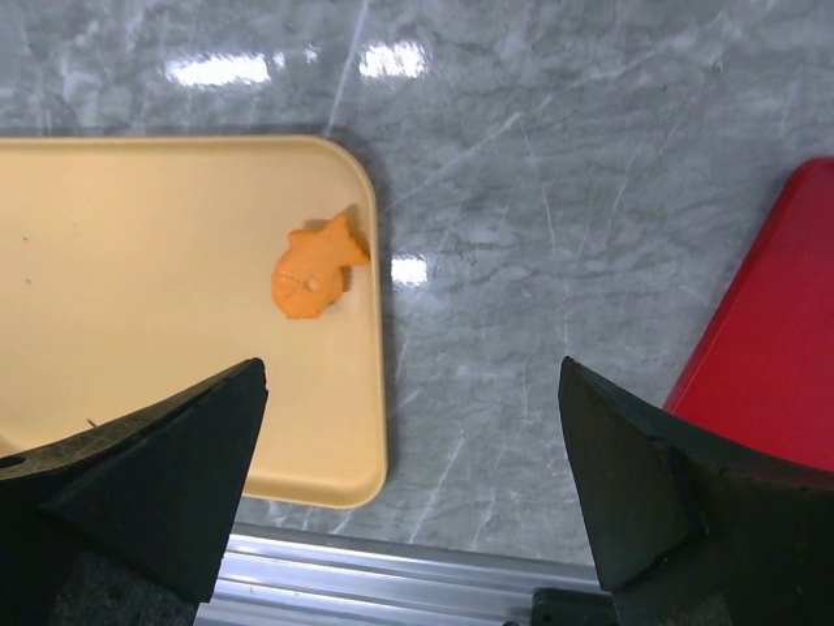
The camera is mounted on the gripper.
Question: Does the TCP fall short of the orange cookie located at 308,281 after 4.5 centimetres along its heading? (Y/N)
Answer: Y.

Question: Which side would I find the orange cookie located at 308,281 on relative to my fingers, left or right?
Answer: Pretty sure it's left.

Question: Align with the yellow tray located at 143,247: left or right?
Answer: Left.

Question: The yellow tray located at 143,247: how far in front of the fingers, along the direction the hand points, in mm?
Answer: Around 132 millimetres forward.

